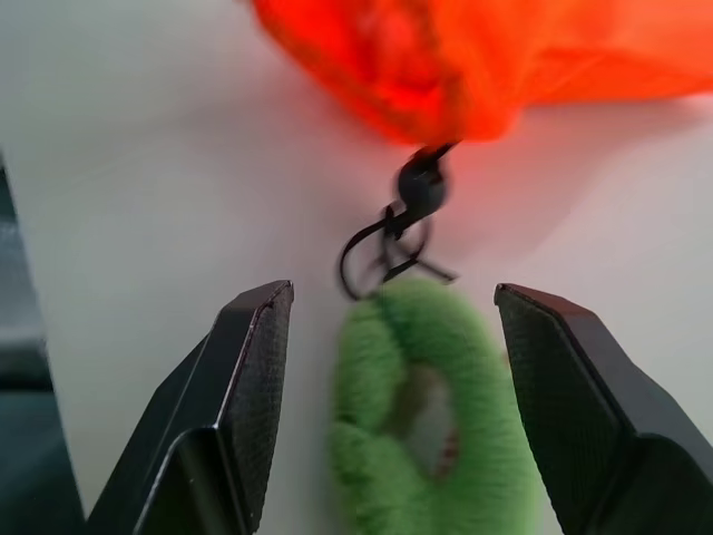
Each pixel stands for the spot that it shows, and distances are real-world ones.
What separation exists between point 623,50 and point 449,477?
15.4 centimetres

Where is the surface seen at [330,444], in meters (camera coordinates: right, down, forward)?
(-0.005, 0.042, 0.103)

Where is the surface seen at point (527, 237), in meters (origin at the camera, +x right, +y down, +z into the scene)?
(0.057, -0.009, 0.143)

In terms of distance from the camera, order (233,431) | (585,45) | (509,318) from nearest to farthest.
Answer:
(233,431) → (509,318) → (585,45)

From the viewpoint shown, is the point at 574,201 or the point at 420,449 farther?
the point at 574,201

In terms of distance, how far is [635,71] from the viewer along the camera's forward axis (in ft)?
0.54

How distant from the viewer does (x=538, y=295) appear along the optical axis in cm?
8.7

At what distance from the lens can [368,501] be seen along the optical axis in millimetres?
96

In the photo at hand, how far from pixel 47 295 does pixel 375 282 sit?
9.7 cm

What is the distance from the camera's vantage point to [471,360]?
0.11 metres

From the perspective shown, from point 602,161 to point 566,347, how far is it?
4.80 inches

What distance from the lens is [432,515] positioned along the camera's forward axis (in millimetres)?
98

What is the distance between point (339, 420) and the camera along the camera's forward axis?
0.348 feet

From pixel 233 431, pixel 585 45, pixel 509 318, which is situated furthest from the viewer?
pixel 585 45

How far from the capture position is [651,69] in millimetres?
165

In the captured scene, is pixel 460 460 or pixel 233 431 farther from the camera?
pixel 460 460

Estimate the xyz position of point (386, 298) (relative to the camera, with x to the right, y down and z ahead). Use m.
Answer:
(0.009, 0.009, 0.121)

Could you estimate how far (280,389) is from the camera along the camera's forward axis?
90mm

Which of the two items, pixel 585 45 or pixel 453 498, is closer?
pixel 453 498

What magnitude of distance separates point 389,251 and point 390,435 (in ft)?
0.18

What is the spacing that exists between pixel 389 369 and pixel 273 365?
0.131 ft

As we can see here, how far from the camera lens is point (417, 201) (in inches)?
5.16
